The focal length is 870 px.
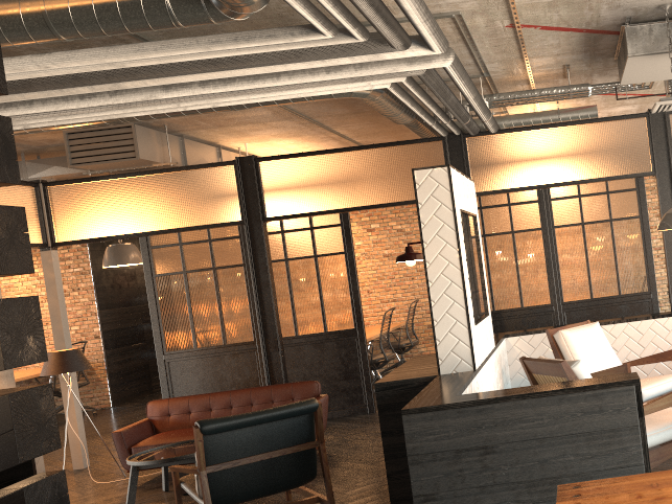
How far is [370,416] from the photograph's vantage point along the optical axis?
375 inches

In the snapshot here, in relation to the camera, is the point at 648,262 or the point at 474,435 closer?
the point at 474,435

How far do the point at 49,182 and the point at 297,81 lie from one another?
4.47 m

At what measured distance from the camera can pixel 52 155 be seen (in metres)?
10.3

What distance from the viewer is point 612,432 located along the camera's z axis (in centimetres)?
407

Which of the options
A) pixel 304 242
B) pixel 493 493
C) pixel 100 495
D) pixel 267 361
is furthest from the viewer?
pixel 304 242

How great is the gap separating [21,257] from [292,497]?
2.96 meters

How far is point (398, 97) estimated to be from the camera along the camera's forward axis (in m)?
6.40

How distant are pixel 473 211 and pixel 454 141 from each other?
2.17m

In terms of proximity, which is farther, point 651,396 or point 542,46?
point 542,46

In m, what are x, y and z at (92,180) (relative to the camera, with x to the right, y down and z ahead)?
(-2.15, -0.66, 9.33)

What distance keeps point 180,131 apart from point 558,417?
6.11 meters

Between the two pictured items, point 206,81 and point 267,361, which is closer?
point 206,81

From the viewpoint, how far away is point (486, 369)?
5.96m

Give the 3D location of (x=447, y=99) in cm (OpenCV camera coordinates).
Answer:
(80, -112, 653)

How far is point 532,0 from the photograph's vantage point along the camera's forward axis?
5.49m

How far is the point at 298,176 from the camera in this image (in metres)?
8.86

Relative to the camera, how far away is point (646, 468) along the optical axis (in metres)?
4.03

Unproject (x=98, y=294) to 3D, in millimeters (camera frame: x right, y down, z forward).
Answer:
(-3330, 653, 14691)

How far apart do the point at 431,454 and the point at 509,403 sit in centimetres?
46

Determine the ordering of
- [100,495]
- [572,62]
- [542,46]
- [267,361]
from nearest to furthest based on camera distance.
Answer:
[542,46] < [572,62] < [100,495] < [267,361]

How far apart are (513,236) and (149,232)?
11.5 ft

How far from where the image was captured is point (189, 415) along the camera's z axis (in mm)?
8361
